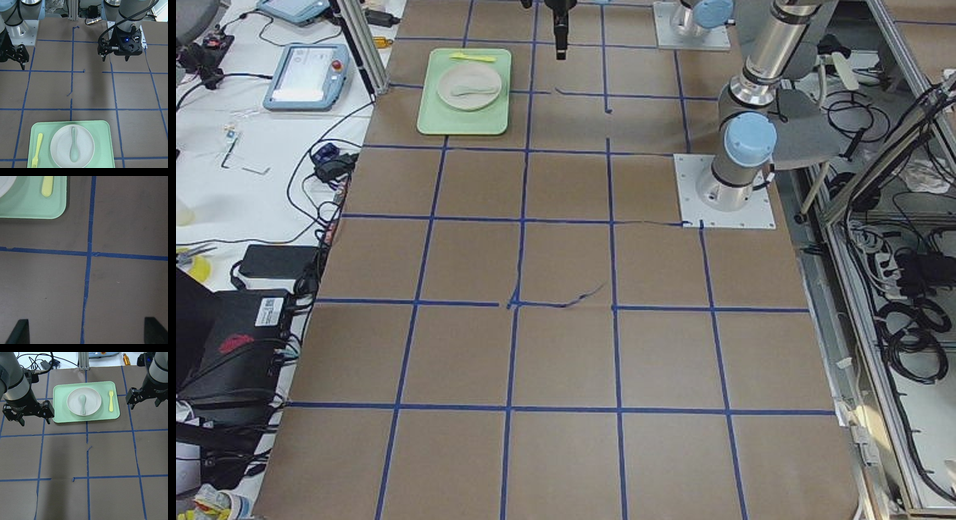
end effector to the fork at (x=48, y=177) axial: 0.278 meters
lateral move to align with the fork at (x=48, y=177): Left 0.065 meters
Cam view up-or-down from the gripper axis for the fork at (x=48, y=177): Up
